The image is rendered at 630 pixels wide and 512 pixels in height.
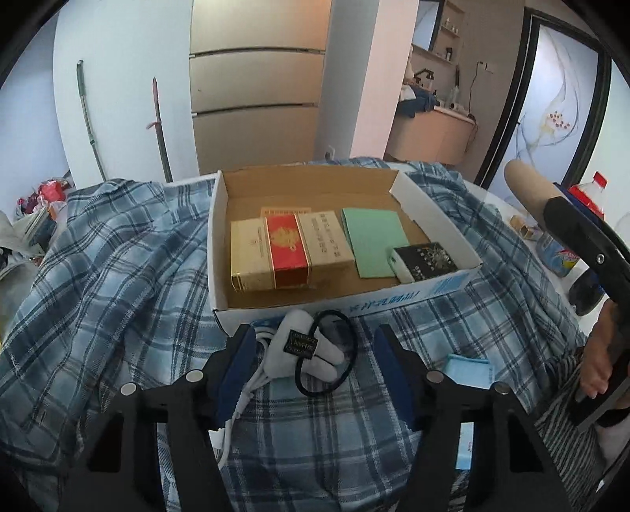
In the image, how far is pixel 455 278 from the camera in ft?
0.65

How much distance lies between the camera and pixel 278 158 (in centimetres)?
100.1

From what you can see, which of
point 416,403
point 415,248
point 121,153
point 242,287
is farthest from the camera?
point 121,153

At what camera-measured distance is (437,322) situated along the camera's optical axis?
199 mm

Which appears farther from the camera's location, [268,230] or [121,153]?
[121,153]

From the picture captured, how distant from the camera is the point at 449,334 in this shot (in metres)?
0.19

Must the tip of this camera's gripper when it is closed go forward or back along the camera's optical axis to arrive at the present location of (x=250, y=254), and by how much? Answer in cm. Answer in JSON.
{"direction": "forward", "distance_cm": 3.9}

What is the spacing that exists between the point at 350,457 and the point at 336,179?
0.972ft

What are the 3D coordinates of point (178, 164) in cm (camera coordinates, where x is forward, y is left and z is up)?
(124.8, 85.1, 63.7)

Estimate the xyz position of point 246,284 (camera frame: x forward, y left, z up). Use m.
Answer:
(0.167, 0.048, -0.014)

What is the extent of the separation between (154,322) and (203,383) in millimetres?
135

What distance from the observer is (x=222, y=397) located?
6.7cm

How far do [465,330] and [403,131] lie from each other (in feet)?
4.54

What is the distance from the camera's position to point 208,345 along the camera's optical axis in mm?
162

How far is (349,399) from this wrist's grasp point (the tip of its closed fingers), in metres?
0.06

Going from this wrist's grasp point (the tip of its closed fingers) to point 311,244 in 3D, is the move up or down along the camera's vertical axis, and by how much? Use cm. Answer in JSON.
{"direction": "up", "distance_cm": 5.1}

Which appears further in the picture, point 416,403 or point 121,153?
point 121,153

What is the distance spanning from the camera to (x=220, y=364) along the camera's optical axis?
3.24 inches

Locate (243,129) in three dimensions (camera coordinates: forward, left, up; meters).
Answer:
(0.835, 0.285, 0.547)

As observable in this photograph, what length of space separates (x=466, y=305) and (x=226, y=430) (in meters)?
0.24

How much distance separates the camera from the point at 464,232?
11.99 inches

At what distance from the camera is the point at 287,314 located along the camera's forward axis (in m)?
0.15

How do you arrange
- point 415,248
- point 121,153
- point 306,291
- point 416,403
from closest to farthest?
point 416,403, point 306,291, point 415,248, point 121,153

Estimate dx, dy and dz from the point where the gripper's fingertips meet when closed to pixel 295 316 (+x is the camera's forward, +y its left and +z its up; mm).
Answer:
(16, 12, 4)

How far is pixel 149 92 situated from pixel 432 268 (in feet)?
5.02

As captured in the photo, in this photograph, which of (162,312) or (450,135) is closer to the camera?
(162,312)

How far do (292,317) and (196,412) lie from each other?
0.304 ft
